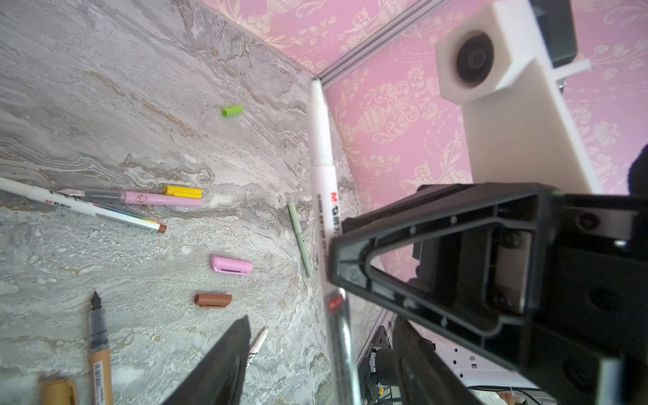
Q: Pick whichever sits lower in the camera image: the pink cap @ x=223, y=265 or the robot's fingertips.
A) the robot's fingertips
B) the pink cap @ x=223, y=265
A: A
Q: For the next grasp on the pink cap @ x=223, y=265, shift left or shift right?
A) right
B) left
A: B
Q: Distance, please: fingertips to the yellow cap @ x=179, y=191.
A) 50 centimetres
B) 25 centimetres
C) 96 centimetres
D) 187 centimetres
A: B
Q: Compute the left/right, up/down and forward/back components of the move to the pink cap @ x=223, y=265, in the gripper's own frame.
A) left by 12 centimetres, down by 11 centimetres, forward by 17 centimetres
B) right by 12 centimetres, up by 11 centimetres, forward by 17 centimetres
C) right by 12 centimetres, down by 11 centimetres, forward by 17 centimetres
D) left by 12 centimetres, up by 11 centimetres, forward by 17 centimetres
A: A
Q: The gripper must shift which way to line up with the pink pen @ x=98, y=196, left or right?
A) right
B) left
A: B
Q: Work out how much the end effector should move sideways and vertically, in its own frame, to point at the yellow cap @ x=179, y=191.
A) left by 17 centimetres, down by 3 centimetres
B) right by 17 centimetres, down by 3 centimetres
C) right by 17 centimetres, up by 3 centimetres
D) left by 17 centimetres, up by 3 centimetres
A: A
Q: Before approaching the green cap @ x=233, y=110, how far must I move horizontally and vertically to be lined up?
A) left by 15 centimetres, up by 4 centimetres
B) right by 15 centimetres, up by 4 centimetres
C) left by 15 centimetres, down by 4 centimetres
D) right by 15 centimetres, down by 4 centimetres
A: A
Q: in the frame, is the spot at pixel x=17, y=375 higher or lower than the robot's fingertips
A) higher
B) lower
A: B
